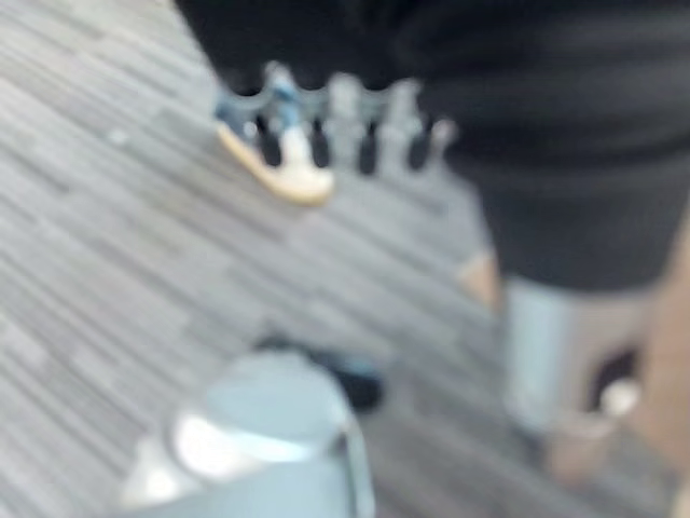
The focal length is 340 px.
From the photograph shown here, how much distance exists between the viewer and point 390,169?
2.046 ft

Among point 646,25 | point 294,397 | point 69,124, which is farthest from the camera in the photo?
point 69,124

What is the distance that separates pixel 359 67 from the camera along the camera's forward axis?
3.41 inches

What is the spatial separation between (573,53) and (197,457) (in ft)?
0.82

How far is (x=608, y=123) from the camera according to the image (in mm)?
62

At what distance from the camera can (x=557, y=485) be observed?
1.458 feet

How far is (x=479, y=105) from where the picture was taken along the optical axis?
0.07 m

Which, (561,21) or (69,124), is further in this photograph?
(69,124)

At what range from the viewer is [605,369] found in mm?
102

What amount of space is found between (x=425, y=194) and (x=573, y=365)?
54.0 cm

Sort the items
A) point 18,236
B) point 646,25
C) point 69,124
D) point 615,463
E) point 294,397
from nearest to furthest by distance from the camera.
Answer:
point 646,25 < point 294,397 < point 615,463 < point 18,236 < point 69,124

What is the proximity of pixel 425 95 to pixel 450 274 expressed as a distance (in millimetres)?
495

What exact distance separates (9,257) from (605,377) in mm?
751

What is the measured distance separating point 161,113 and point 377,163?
693 millimetres

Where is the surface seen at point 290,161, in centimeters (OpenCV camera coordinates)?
(-11.0, -20.8, 59.9)

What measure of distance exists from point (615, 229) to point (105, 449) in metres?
0.57

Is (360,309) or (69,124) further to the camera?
(69,124)

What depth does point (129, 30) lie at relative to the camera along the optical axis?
0.73 m

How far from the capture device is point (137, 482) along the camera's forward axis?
200 millimetres

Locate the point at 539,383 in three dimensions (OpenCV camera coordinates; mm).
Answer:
(62, 35, 113)

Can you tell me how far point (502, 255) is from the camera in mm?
92

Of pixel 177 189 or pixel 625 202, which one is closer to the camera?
pixel 625 202

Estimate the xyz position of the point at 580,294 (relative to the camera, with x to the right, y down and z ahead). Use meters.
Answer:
(0.059, 0.004, 0.087)
